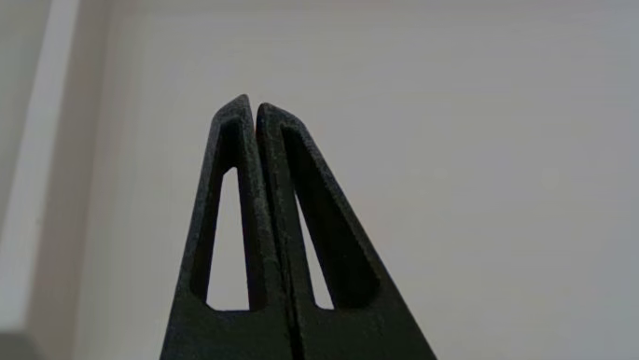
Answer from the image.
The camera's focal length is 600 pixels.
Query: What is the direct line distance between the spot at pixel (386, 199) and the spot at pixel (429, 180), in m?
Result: about 0.027 m
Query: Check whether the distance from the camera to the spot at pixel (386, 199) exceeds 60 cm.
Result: no
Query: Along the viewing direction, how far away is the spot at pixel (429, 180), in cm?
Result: about 32.4 cm
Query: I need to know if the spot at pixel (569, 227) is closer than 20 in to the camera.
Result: yes
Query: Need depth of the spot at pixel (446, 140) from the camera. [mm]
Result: about 340 mm
